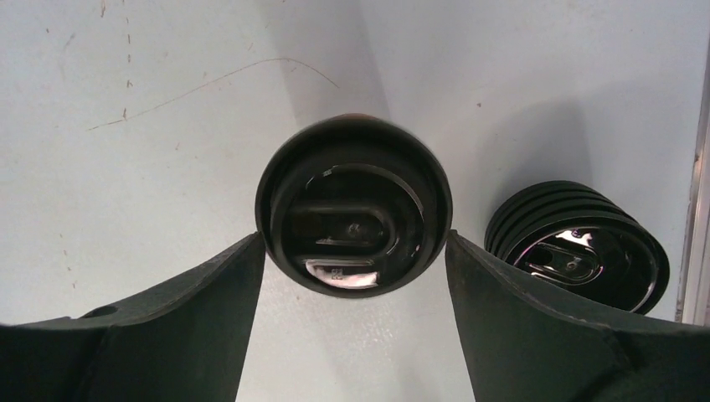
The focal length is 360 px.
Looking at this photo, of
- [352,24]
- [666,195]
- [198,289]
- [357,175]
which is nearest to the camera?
[198,289]

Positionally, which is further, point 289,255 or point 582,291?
point 582,291

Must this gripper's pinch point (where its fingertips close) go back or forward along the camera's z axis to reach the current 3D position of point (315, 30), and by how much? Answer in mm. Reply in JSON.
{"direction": "forward", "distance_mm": 65}

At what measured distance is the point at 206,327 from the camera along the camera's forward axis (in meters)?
0.094

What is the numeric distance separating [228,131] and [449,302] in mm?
217

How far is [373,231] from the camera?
15.0cm

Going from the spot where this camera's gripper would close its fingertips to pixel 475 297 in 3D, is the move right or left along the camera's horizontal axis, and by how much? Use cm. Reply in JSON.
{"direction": "right", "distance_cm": 3.9}

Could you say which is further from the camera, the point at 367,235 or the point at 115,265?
the point at 115,265

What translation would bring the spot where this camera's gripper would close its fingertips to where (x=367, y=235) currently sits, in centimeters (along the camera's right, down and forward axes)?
(0.6, -0.2, 0.2)

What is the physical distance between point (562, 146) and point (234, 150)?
224mm

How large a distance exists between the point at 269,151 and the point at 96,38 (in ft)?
0.392

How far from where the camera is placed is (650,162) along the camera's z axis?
0.829 feet

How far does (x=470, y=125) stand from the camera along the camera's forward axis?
240mm

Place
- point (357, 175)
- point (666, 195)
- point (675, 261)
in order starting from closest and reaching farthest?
point (357, 175) < point (666, 195) < point (675, 261)

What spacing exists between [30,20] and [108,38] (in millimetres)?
43

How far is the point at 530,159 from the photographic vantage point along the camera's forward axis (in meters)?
0.250

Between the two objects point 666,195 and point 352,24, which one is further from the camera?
point 666,195

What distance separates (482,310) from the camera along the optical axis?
10.9cm

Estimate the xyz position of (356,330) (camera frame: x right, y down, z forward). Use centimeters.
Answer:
(-0.2, 11.2, 31.2)

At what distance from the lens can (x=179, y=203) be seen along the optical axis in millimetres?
260

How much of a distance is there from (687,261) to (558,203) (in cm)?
17.1

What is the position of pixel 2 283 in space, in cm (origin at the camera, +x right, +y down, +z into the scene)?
(-28.4, 6.5, 28.5)

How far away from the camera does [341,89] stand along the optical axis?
0.751 ft

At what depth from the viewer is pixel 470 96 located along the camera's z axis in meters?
0.232

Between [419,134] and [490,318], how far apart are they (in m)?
0.159

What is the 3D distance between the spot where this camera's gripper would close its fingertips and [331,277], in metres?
0.020

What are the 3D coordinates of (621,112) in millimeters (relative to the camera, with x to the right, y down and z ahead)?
(175, -59, 238)
